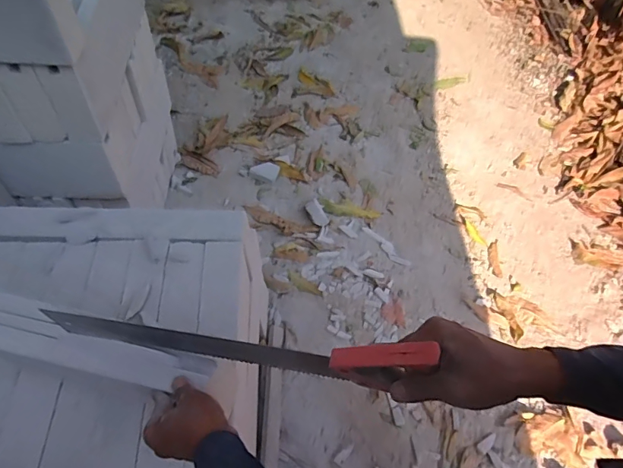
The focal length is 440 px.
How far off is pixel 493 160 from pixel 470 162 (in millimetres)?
95

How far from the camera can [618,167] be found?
1.748m

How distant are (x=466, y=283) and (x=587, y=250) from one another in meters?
0.496

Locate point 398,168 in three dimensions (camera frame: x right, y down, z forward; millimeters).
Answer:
(368, -278, 1847)

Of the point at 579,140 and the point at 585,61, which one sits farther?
the point at 585,61

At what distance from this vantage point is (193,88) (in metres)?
2.101

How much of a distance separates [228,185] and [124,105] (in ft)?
1.878

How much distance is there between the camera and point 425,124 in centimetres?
202.6

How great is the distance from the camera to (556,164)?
1.848m

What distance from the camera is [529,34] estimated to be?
2.248 meters

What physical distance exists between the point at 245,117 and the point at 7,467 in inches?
64.57

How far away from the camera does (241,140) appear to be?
189.8cm

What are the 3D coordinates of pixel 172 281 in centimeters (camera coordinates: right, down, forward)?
(-27.1, 9.2, 84.5)

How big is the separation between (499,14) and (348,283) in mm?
1892

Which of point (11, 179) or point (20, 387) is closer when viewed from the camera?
point (20, 387)

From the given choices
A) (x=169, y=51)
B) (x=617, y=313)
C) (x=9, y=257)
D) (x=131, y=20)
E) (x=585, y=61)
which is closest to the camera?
(x=9, y=257)

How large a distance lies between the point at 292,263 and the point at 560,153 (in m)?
1.277

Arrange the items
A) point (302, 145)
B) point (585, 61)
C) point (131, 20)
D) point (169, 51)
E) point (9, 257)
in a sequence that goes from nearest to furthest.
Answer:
point (9, 257), point (131, 20), point (302, 145), point (585, 61), point (169, 51)

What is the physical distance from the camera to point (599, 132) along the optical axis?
186.8 centimetres

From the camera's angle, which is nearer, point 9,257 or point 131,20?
point 9,257

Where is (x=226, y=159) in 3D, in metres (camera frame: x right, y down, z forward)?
(-0.346, -0.302, 1.781)

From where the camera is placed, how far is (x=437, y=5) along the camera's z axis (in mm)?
2518

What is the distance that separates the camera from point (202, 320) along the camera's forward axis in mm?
842
